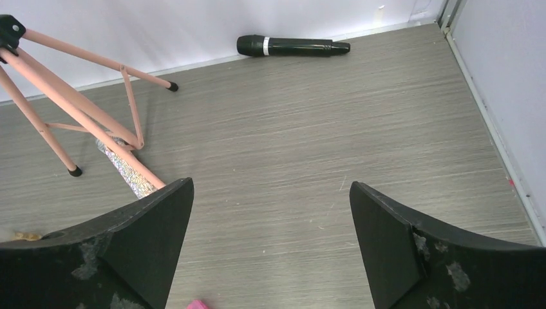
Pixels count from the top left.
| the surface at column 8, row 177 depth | 24 in |
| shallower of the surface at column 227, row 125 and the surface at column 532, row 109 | the surface at column 532, row 109 |
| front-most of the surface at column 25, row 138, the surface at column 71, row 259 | the surface at column 71, row 259 |
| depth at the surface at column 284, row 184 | 19 in |
